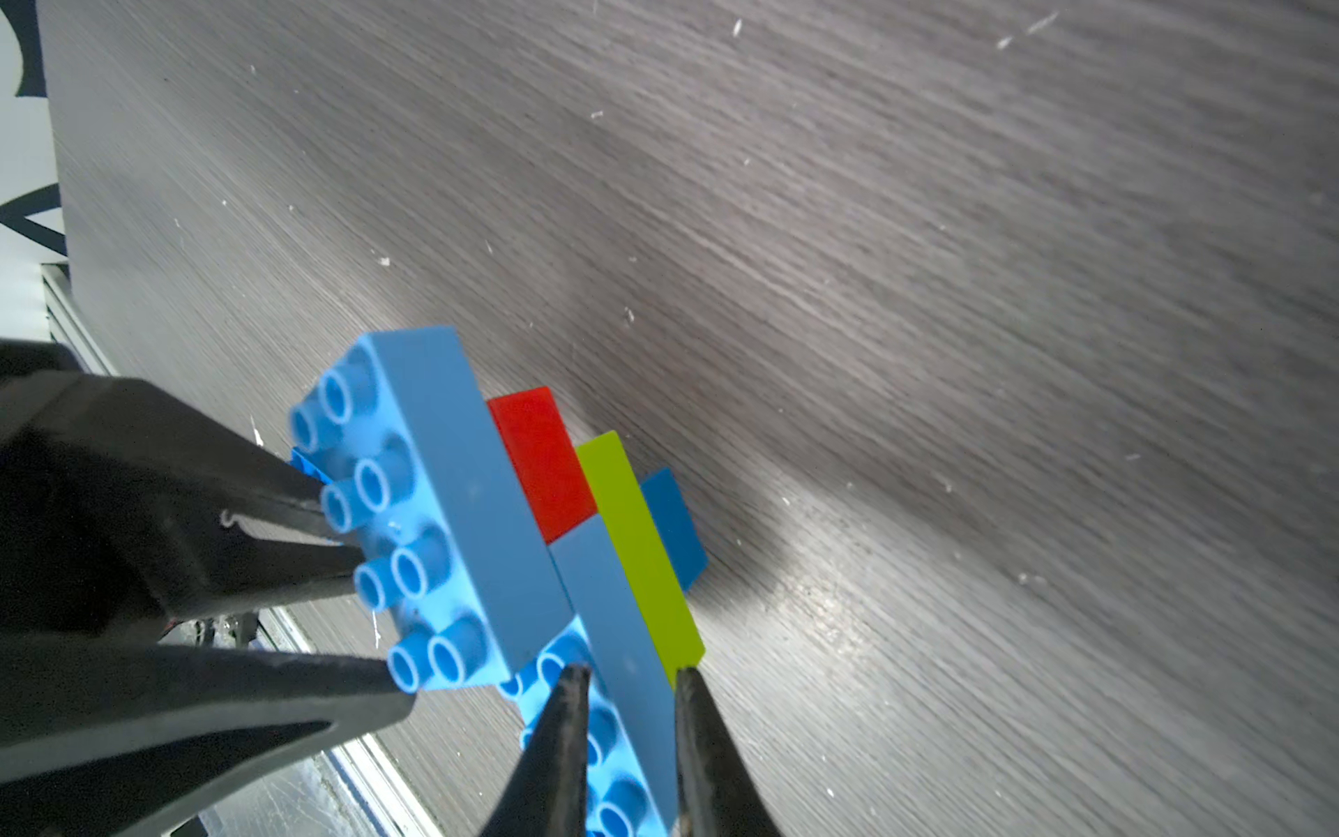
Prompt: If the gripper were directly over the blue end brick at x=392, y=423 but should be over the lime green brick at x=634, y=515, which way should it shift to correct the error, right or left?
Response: right

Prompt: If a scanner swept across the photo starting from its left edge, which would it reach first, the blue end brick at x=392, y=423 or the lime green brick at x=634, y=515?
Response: the blue end brick

